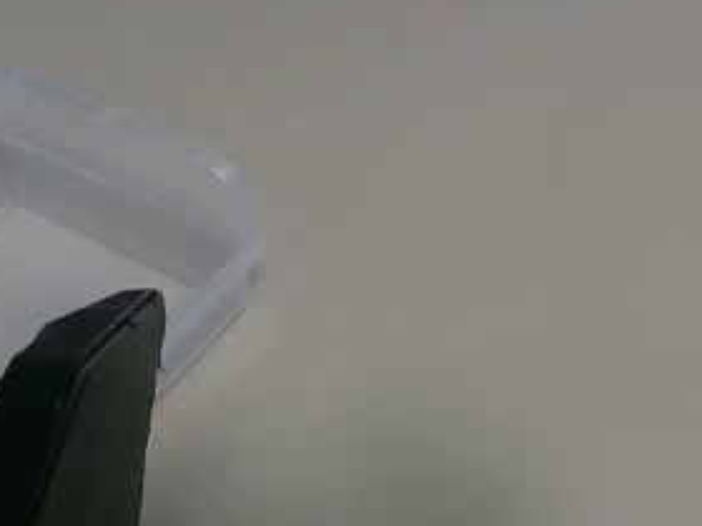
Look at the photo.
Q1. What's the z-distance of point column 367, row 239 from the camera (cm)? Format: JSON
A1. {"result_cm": 29.8}

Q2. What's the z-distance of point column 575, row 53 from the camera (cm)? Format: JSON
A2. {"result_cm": 37.3}

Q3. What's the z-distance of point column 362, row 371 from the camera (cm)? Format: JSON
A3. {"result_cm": 26.0}

